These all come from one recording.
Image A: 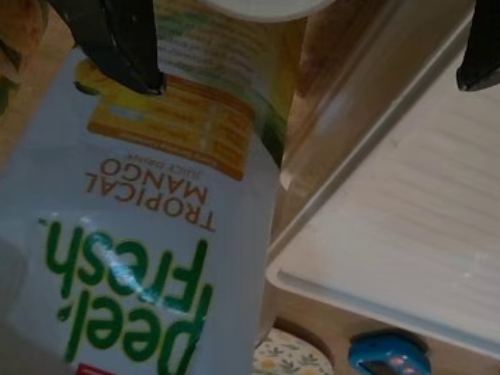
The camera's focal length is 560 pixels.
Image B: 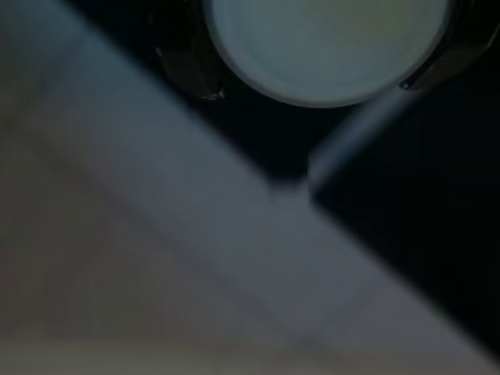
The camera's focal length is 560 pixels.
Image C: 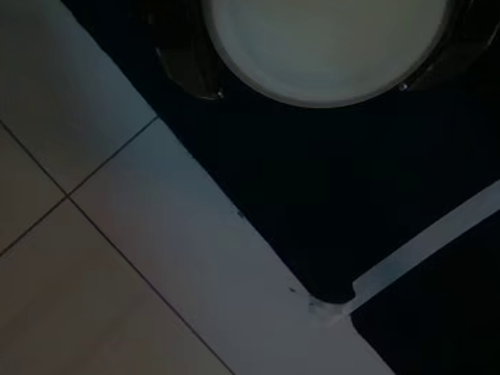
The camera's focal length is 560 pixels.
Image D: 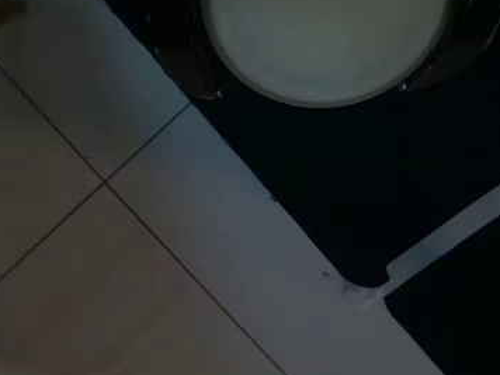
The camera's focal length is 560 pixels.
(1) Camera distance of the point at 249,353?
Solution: 913 mm.
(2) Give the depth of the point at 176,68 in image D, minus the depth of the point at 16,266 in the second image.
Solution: -842 mm.
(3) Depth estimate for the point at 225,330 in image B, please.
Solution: 987 mm.
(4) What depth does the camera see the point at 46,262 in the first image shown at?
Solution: 119 mm.
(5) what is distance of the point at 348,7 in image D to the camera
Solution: 74 mm.
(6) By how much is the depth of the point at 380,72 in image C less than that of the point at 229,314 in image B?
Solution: 895 mm.
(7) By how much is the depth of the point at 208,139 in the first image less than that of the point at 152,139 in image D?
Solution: 690 mm.
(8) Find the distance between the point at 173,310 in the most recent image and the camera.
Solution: 916 mm.
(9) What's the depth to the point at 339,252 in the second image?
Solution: 910 mm.
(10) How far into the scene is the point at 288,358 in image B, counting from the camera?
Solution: 1017 mm.
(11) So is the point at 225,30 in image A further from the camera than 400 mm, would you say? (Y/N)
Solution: N.
